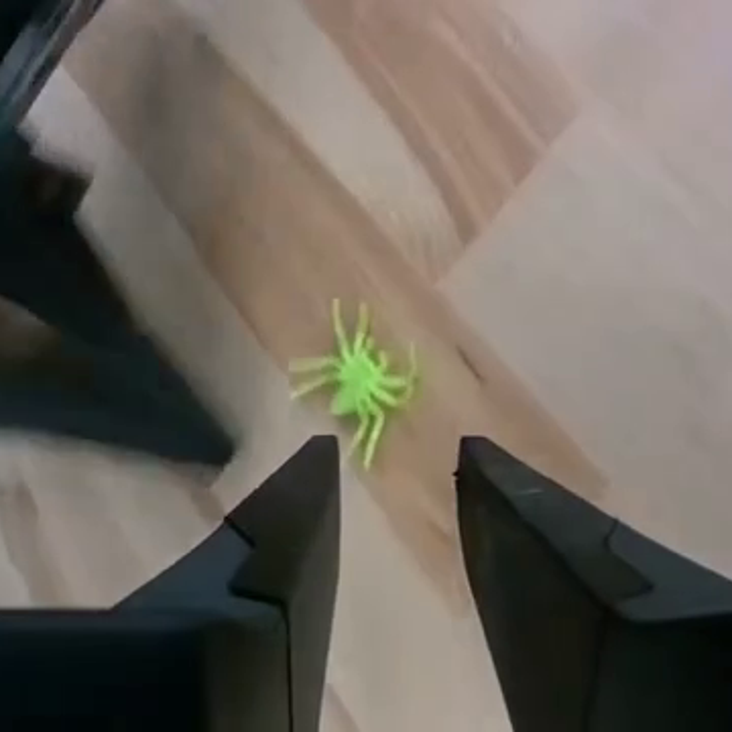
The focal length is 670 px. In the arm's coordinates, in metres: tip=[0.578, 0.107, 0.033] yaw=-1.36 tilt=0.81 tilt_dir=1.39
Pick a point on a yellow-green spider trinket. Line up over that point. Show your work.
Yellow-green spider trinket: at (358, 381)
Spot straight below the gripper: (488, 458)
Gap right in the image ≈ -0.030 m
Gap up in the image ≈ 0.013 m
Image right, in the arm's axes = (cos(yaw), sin(yaw)) = (cos(-1.36), sin(-1.36)) = (0.209, -0.978)
Image up, in the arm's axes = (-sin(yaw), cos(yaw)) = (0.978, 0.209)
Move = gap right × image right + gap up × image up = -0.030 × (0.209, -0.978) + 0.013 × (0.978, 0.209) = (0.006, 0.032) m
Goal = tip + move = (0.578, 0.107) + (0.006, 0.032) = (0.584, 0.139) m
Length of the move = √(0.006² + 0.032²) = 0.033 m
Already lined up (within 0.02 m)? 0.033 ≥ 0.02, so no
